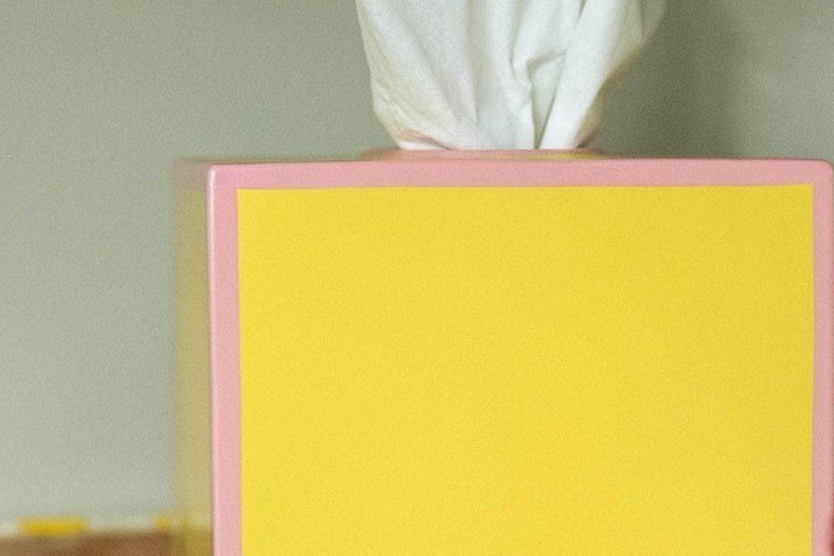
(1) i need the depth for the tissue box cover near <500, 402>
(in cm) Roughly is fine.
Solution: 82
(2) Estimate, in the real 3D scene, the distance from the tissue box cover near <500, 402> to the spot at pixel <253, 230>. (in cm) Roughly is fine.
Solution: 7
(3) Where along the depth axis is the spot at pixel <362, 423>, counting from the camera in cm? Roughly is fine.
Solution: 82
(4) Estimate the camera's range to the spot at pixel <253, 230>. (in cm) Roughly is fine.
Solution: 81
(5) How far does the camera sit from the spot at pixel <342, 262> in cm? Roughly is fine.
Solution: 82
